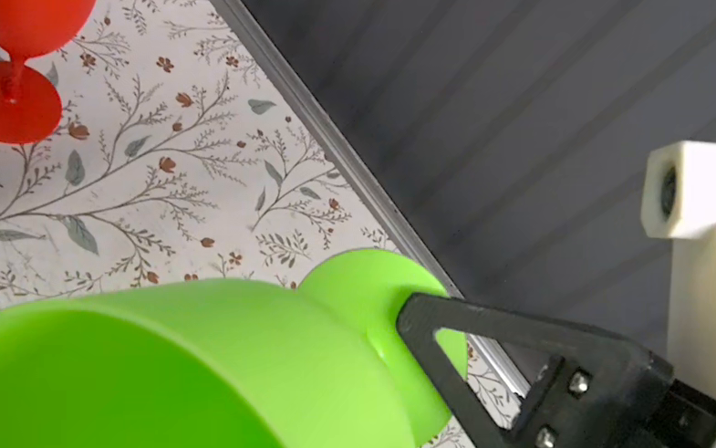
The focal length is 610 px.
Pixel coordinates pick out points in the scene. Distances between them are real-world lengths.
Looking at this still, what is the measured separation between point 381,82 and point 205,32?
19.2 cm

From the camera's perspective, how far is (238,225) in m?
0.53

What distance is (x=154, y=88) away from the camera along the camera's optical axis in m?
0.55

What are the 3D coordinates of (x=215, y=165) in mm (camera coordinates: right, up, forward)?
(-130, 49, 549)

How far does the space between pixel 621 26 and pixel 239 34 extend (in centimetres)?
37.7

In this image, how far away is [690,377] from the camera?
0.22 metres

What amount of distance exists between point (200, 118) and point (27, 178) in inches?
6.50

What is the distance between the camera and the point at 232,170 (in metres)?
0.56

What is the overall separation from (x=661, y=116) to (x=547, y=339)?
1.202ft

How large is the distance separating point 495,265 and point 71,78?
44.8 centimetres

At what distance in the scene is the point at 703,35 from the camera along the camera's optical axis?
0.47 m

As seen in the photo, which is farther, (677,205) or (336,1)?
(336,1)

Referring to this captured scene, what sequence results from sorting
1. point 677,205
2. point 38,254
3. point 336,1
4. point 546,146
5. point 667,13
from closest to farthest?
point 677,205 → point 38,254 → point 667,13 → point 546,146 → point 336,1

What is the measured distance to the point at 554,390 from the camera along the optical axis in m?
0.22

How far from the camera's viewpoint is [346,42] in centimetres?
67.3

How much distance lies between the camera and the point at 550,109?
22.16 inches

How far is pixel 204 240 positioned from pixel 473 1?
31.8 centimetres

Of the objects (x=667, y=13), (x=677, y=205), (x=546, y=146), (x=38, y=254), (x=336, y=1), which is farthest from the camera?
(x=336, y=1)

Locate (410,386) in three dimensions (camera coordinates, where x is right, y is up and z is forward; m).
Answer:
(0.019, -0.056, 0.230)

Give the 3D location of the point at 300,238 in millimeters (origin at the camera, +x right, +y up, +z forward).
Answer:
(-54, -12, 562)

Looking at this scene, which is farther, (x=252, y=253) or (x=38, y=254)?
(x=252, y=253)

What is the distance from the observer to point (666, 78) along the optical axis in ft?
1.63

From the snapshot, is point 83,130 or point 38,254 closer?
point 38,254
